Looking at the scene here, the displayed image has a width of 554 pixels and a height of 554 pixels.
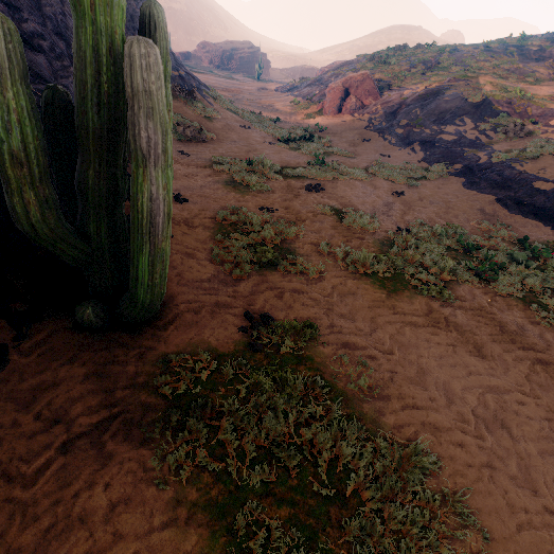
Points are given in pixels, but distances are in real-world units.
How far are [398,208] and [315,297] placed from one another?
6.55 metres

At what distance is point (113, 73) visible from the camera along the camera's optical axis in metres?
2.90

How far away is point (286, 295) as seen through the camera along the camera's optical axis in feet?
18.2

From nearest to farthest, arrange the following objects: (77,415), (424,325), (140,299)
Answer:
1. (77,415)
2. (140,299)
3. (424,325)

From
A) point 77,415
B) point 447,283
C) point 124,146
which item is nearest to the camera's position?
point 77,415

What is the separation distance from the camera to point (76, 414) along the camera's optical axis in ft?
10.1

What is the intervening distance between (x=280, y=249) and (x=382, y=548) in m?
5.10

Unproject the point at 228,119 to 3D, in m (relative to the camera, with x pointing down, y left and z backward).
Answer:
(-7.65, 2.38, -16.67)

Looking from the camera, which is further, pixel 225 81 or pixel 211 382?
pixel 225 81

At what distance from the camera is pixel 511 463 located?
142 inches

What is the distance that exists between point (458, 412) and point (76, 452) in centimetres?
411

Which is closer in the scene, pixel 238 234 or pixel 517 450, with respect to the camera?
pixel 517 450

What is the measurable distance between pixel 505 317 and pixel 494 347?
124 cm

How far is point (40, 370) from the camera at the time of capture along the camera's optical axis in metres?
3.40

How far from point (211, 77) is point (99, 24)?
46.2 metres

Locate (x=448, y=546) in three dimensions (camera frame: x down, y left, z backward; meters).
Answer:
(2.26, -1.44, -2.79)

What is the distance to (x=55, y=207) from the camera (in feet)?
10.4

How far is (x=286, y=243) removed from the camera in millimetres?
7199

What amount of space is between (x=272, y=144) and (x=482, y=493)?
14.7 metres

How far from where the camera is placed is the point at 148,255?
132 inches

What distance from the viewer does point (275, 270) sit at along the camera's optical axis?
617 cm

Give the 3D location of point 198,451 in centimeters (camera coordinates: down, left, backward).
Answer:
(158, 71, -302)

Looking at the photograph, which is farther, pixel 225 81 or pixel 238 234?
pixel 225 81
